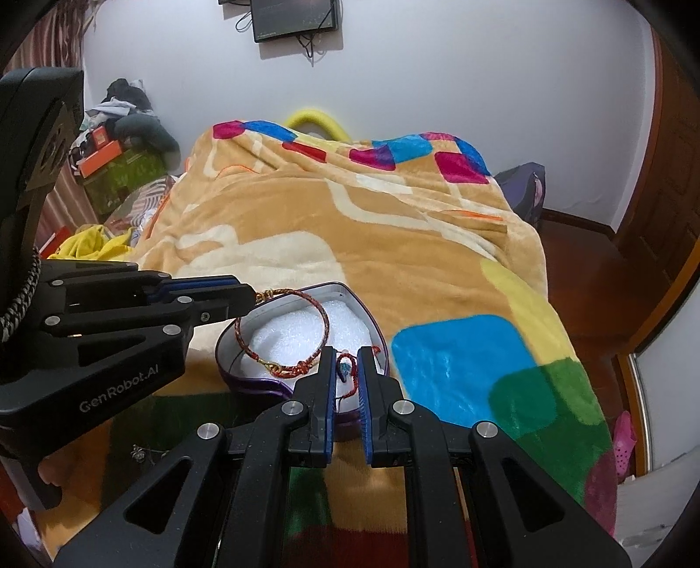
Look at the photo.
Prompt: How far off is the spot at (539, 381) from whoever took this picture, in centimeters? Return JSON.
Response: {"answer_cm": 14.7}

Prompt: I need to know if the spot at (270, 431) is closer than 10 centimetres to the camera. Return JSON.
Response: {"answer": true}

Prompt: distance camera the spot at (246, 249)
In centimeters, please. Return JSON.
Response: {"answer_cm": 26.6}

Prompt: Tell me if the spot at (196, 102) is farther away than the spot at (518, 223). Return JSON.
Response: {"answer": true}

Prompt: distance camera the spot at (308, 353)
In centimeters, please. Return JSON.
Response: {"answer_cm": 15.8}

